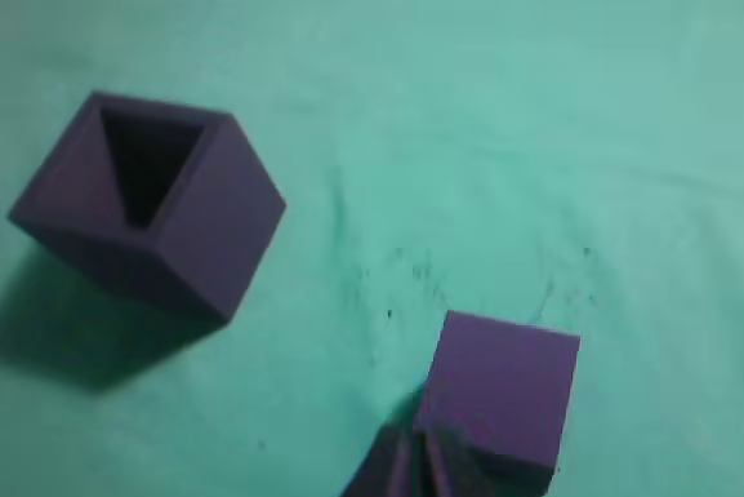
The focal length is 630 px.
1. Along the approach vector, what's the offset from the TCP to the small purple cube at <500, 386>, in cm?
10.5 centimeters
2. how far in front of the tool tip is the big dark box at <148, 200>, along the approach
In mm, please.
240 millimeters
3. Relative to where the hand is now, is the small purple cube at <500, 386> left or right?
right
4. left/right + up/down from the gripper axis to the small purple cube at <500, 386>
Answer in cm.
right 3.7 centimeters; down 6.2 centimeters
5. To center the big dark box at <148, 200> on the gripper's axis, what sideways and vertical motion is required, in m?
left 0.138 meters; down 0.028 meters
